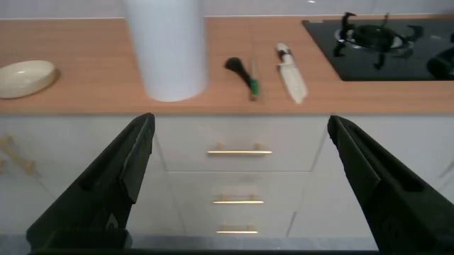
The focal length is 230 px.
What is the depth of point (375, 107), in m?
0.48
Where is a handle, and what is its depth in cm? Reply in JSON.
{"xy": [259, 151], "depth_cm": 55.0}
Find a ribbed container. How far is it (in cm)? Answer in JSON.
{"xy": [166, 21], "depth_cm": 37.1}
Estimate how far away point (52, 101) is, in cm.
47.9
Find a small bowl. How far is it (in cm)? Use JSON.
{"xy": [21, 71], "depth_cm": 55.4}
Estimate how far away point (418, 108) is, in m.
0.47
